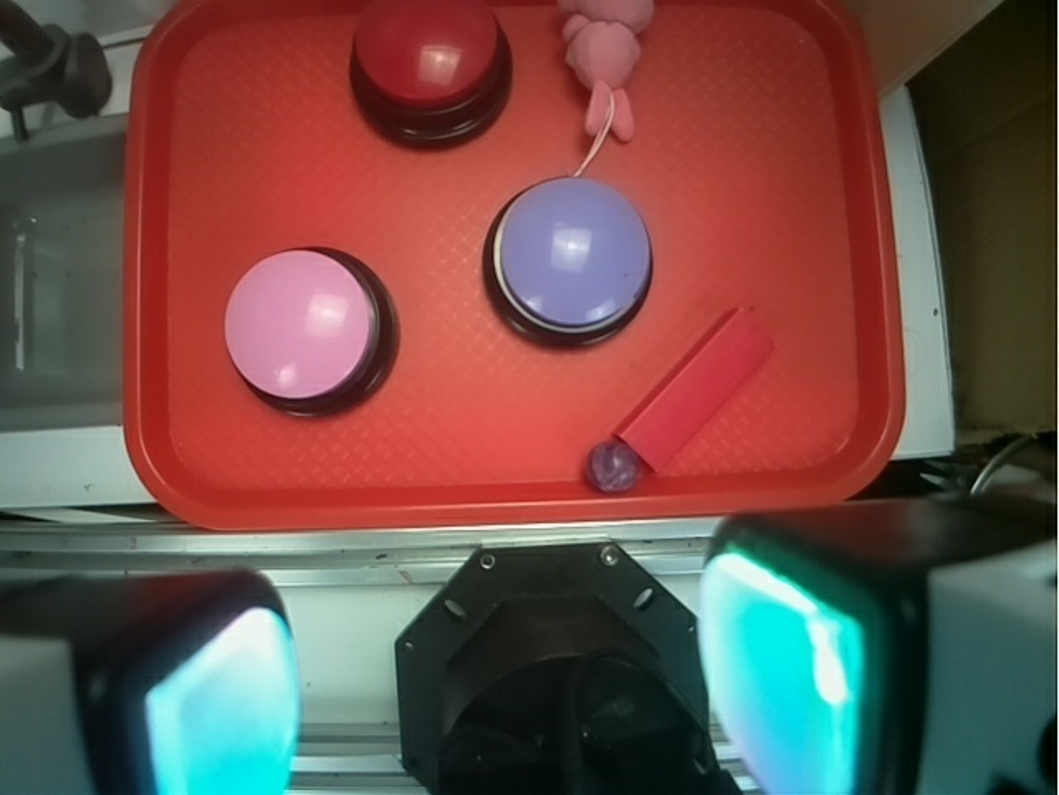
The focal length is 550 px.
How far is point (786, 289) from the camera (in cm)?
29.0
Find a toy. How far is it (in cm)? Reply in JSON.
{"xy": [601, 28], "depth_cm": 26.0}
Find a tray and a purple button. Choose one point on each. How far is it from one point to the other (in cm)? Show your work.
Tray: pixel (752, 169), depth ≈ 28.8 cm
Purple button: pixel (571, 247), depth ≈ 25.6 cm
Gap across the image ≈ 11.6 cm
Depth gap = 28.8 − 25.6 = 3.2 cm
Distance = √(gap across the image² + depth gap²) = √(11.6² + 3.2²) = 12.0 cm
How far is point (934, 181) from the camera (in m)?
0.299
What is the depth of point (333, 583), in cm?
28.7
